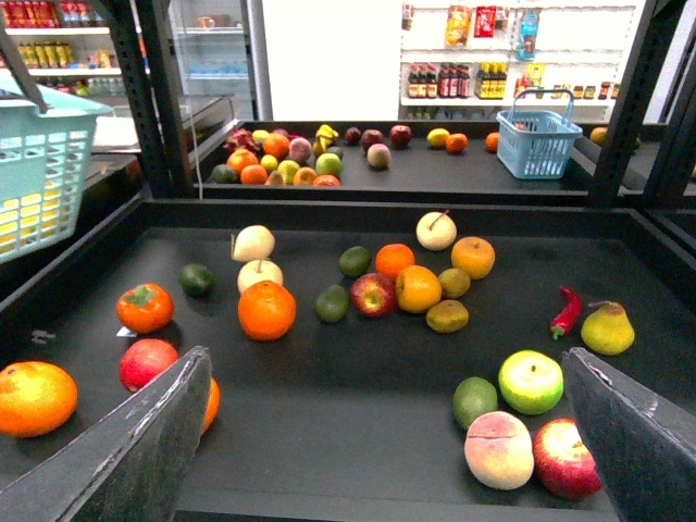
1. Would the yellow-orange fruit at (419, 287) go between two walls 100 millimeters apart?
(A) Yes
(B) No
(A)
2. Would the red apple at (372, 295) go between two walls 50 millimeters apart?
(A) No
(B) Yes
(A)
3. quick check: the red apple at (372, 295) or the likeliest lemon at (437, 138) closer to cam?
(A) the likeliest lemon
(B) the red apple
(B)
